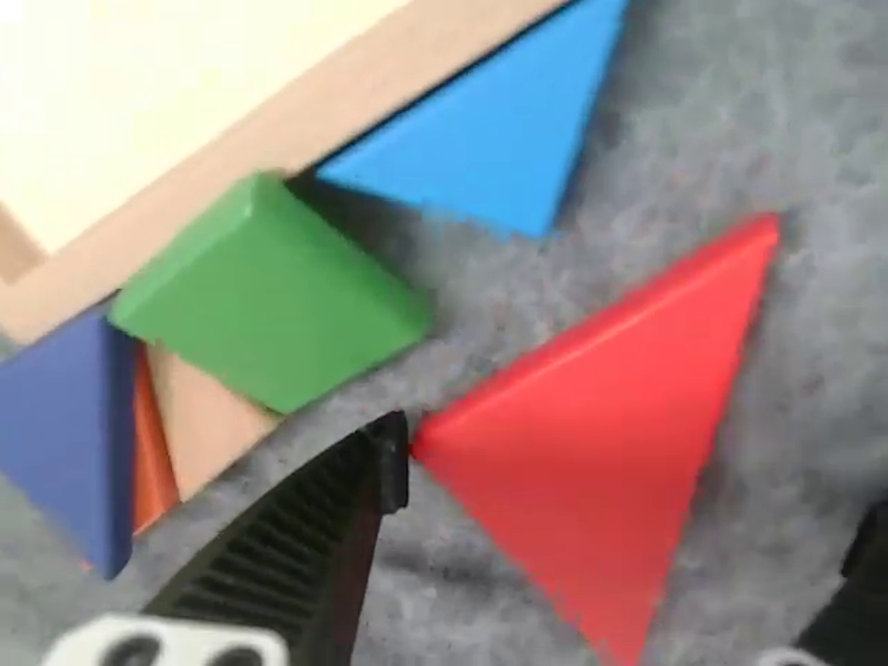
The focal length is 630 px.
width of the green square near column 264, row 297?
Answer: That'd be about 3.6 cm.
